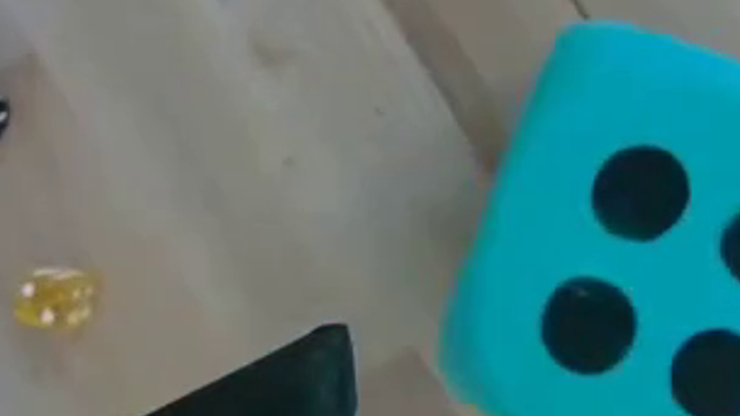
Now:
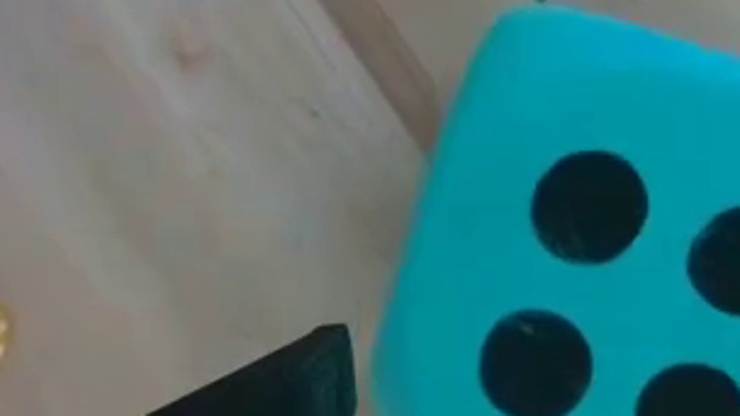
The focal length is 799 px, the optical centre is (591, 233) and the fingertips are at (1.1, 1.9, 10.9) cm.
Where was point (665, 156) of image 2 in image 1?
[705, 152]
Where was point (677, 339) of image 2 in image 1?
[709, 307]
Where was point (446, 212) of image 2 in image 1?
[520, 192]
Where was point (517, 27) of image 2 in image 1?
[581, 39]
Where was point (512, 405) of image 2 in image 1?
[567, 357]
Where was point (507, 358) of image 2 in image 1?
[565, 317]
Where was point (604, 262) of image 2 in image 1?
[650, 240]
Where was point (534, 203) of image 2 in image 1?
[594, 187]
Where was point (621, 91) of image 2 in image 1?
[671, 96]
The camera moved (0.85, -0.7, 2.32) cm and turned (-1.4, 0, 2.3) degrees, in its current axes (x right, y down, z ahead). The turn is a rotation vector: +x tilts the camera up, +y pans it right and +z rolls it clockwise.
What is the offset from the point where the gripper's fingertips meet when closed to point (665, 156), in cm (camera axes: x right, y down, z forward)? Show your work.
Match in image 1: (705, 152)
Lens distortion: small
Corrected for the turn = (705, 152) rotated by (1.4, 0, -2.3) degrees = (702, 128)
Disparity in x = 702 − 665 = 37 px
Pixels from centre = 702 − 591 = 111 px
Depth = (focal length × move right − pixels from centre × move ahead) / disparity = (799 × 0.85 − 111 × 2.32) / 37 = (679.15 − 257.52) / 37 = 421.63 / 37 = 11.4 cm
Right of the camera = (x − centre x) × depth / focal length = (665 − 591) × 11.4 / 799 = 1.1 cm
Down from the camera = (y − centre y) × depth / focal length = (156 − 233) × 11.4 / 799 = -1.1 cm
From the fingertips = (right, down, depth) − fingertips = (1.1, -1.1, 11.4) − (1.1, 1.9, 10.9) = (0.0, -3.0, 0.5) cm
Between the fingers? no
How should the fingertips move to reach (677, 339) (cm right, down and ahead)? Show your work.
Match in image 1: (709, 307)
Lens distortion: small
Corrected for the turn = (709, 307) rotated by (1.4, 0, -2.3) degrees = (711, 283)
Disparity in y = 283 − 339 = -56 px
Pixels from centre = 283 − 233 = 50 px
Depth = (focal length × move down − pixels from centre × move ahead) / disparity = (799 × (-0.7) − 50 × 2.32) / (-56) = (-559.3 − 116) / (-56) = -675.3 / (-56) = 12.1 cm
Right of the camera = (x − centre x) × depth / focal length = (677 − 591) × 12.1 / 799 = 1.3 cm
Down from the camera = (y − centre y) × depth / focal length = (339 − 233) × 12.1 / 799 = 1.6 cm
From the fingertips = (right, down, depth) − fingertips = (1.3, 1.6, 12.1) − (1.1, 1.9, 10.9) = (0.2, -0.3, 1.2) cm
Between the fingers? maybe
